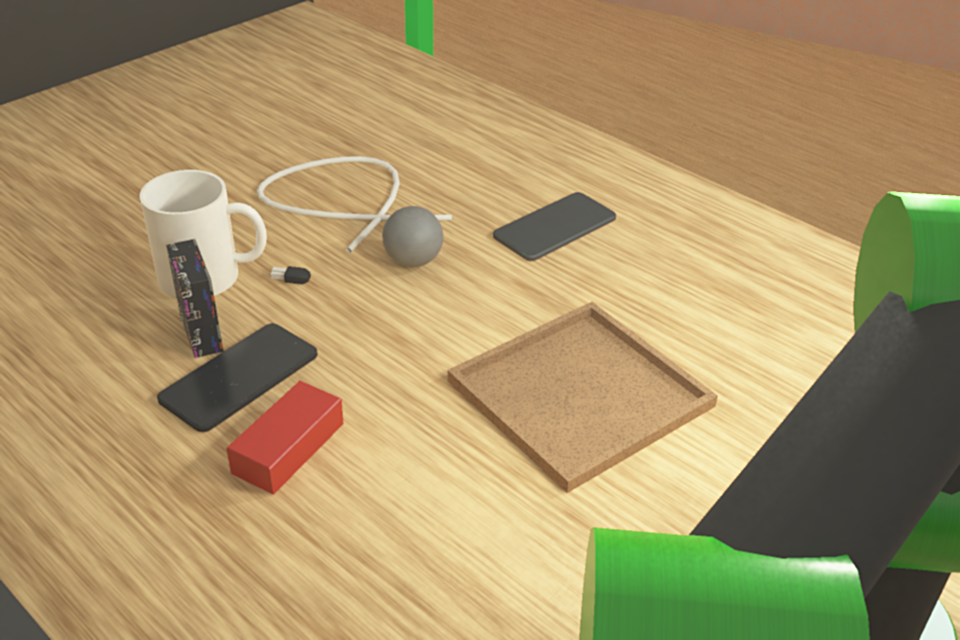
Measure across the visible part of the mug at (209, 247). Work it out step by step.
Actual size ≈ 13.0 cm
Endpoints: (193, 170), (219, 292)
Size in pixels = √((219 - 193)² + (292 - 170)²) = 125 px
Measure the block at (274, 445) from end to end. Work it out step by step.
Actual size ≈ 10.6 cm
Endpoints: (242, 478), (328, 393)
Size in pixels = √((328 - 242)² + (478 - 393)²) = 121 px
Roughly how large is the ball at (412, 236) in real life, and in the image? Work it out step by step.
Actual size ≈ 6.4 cm
Endpoints: (412, 206), (412, 266)
Size in pixels = 266 - 206 = 60 px
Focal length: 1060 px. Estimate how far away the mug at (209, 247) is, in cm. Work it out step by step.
Distance from the camera = focal length × actual size / size in pixels = 1060 × 13.0 / 125 = 110.2 cm
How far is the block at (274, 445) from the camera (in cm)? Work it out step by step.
Distance from the camera = focal length × actual size / size in pixels = 1060 × 10.6 / 121 = 92.9 cm
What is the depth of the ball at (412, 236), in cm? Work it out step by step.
Distance from the camera = focal length × actual size / size in pixels = 1060 × 6.4 / 60 = 113.1 cm
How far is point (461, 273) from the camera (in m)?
1.154
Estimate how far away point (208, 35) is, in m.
1.622
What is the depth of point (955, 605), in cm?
82.6
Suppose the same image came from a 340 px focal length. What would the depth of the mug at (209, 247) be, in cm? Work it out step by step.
Distance from the camera = focal length × actual size / size in pixels = 340 × 13.0 / 125 = 35.4 cm
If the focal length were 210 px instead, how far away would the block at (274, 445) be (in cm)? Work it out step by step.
Distance from the camera = focal length × actual size / size in pixels = 210 × 10.6 / 121 = 18.4 cm
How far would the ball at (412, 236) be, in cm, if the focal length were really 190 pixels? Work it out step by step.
Distance from the camera = focal length × actual size / size in pixels = 190 × 6.4 / 60 = 20.3 cm
